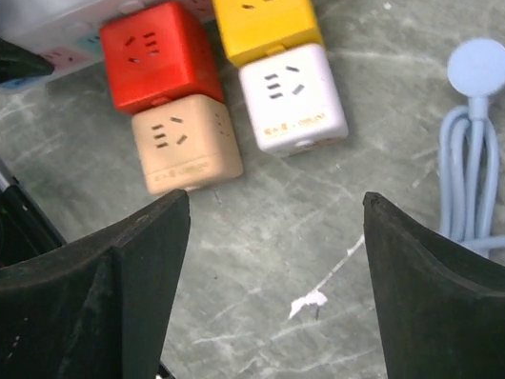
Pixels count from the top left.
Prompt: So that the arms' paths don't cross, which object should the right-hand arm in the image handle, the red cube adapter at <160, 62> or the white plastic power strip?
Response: The red cube adapter.

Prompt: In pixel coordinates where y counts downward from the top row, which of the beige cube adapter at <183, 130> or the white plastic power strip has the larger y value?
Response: The beige cube adapter.

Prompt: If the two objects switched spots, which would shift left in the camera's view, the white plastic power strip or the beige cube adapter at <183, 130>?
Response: The beige cube adapter.

